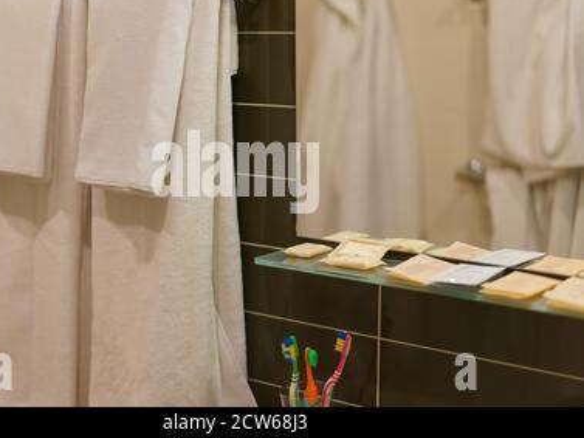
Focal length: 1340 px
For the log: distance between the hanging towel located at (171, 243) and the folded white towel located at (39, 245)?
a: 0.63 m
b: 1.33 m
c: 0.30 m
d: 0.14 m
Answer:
c
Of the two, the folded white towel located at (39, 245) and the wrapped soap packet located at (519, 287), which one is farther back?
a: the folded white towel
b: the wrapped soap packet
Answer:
a
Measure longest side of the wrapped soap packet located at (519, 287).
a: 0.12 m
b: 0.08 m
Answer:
a
